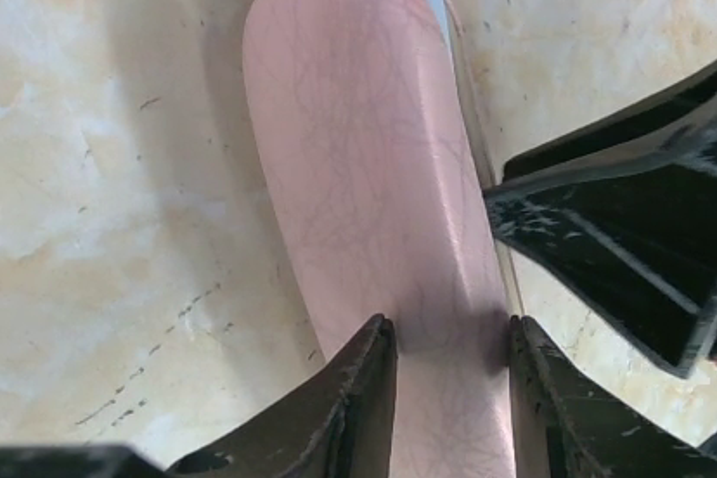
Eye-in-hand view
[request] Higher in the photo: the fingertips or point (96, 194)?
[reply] Point (96, 194)
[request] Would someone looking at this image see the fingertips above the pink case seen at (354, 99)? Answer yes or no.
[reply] No
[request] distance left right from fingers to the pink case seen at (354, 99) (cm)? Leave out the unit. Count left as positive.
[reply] 2.0
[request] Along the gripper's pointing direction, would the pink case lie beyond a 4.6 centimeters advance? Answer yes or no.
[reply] No
